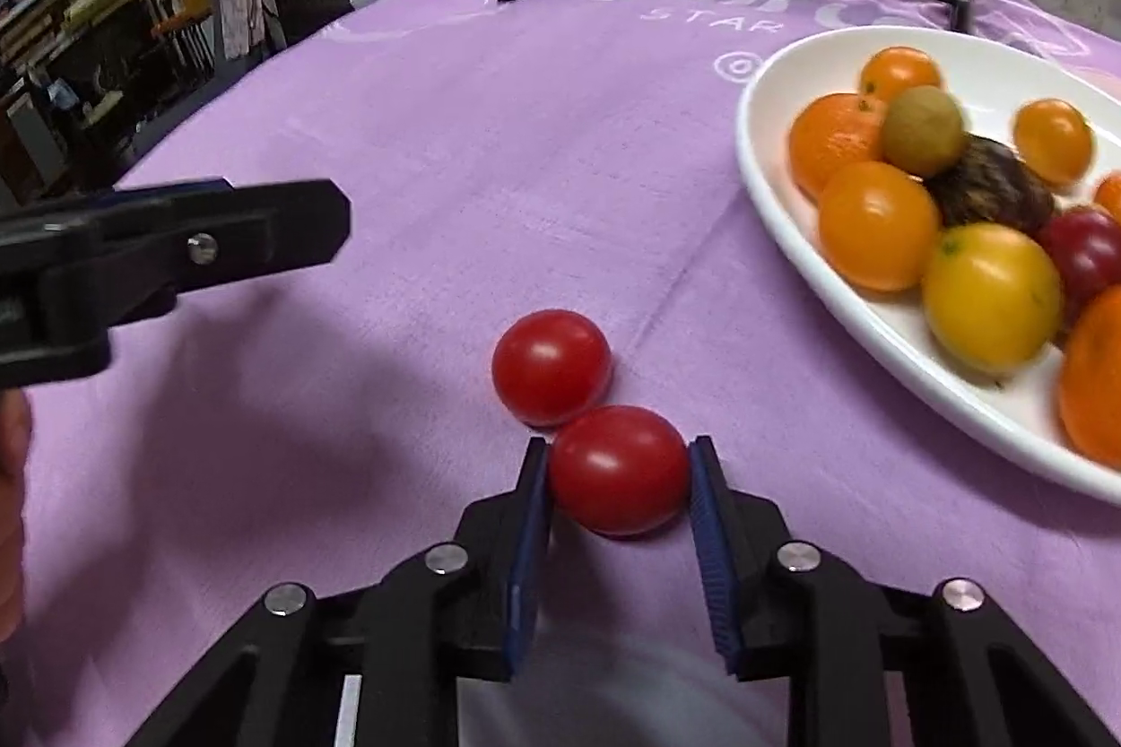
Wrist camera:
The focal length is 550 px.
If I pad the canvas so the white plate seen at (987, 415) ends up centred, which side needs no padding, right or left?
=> left
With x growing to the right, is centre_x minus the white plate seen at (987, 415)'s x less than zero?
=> yes
